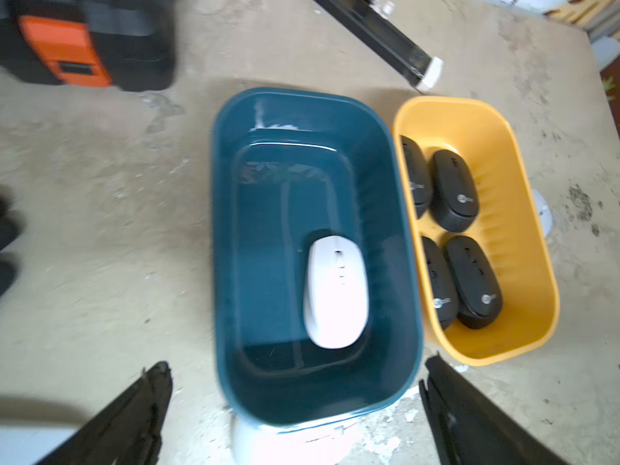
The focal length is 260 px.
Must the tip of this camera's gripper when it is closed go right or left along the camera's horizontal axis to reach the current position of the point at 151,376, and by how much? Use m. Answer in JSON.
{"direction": "left", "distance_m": 0.049}

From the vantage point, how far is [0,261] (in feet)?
0.62

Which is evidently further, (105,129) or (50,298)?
(105,129)

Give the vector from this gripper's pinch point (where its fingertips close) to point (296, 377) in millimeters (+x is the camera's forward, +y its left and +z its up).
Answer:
(141, 10, -73)

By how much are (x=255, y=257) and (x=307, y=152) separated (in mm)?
121

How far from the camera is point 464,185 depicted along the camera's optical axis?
310mm

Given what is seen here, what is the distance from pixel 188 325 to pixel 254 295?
0.06 metres

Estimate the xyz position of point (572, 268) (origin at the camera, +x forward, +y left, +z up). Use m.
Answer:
(0.388, -0.381, -0.048)

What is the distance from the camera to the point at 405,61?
1.122ft

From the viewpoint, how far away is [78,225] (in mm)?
214

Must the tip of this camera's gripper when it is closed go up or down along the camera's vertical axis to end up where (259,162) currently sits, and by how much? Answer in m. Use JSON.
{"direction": "up", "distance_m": 0.116}

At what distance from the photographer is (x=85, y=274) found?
20.9cm

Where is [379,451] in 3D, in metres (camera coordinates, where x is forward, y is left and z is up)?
(0.258, -0.067, -0.199)

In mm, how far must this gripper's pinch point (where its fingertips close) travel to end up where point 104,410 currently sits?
60

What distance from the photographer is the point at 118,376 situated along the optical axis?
20.5 centimetres

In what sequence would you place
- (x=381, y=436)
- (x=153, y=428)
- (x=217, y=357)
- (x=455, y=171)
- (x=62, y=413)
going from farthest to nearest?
(x=455, y=171)
(x=381, y=436)
(x=62, y=413)
(x=217, y=357)
(x=153, y=428)

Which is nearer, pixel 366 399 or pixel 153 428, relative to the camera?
pixel 153 428

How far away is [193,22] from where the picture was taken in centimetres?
27.7

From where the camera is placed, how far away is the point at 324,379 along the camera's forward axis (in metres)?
0.24

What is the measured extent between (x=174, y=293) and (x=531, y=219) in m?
0.37

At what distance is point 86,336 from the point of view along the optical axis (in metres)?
0.20

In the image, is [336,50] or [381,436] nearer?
[381,436]

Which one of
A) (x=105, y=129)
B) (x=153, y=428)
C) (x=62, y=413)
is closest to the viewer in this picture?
(x=153, y=428)

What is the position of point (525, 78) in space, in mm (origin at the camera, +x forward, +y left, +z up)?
(441, -361, 243)

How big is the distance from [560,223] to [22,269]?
0.63m

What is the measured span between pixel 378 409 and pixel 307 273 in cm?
11.6

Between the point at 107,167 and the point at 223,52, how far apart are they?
6.54 inches
